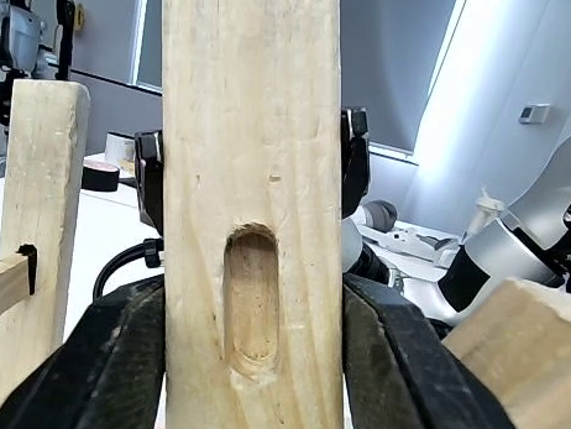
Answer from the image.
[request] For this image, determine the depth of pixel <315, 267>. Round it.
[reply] 8cm.
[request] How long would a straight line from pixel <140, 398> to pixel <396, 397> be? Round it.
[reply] 5cm.
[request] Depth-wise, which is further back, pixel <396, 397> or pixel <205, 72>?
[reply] Pixel <205, 72>.
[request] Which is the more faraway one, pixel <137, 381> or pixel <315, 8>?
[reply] Pixel <315, 8>.
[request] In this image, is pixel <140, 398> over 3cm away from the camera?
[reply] Yes.
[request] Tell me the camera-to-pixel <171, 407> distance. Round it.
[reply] 8cm.
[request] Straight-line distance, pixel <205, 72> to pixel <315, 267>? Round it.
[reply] 5cm.
